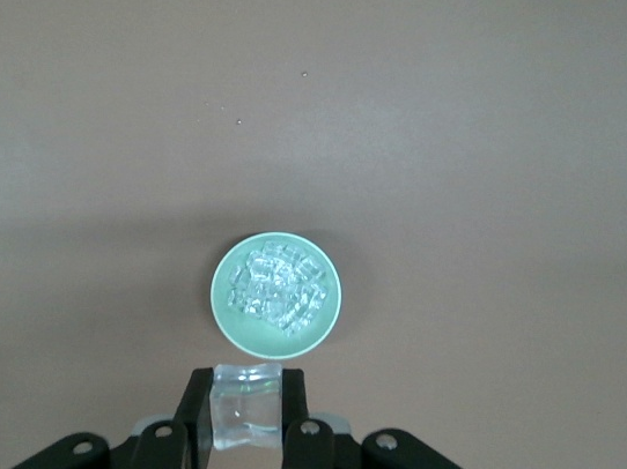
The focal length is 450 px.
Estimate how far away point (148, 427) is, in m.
0.117
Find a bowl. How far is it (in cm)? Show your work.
Location: (221, 298)
Opposite edges: (211, 295), (340, 295)
Apparent span = 340 - 211 = 129 px
Real span ≈ 13.5 cm
Depth = focal length · real span / apparent span = 450 · 13.5 / 129 = 47.1 cm
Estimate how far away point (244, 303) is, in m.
0.480
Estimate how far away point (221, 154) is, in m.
0.494
